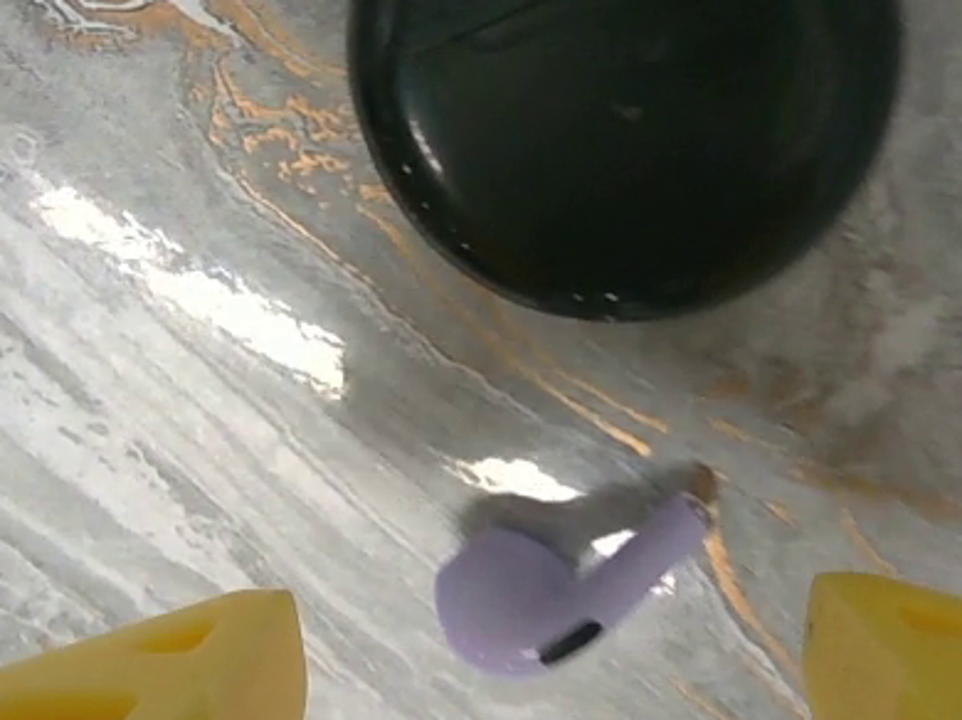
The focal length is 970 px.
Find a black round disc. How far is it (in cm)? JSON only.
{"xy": [622, 48], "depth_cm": 8.0}
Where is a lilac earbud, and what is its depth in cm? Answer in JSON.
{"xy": [519, 610], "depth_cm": 11.4}
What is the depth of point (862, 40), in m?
0.080
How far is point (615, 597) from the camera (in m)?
0.112
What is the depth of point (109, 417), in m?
0.119
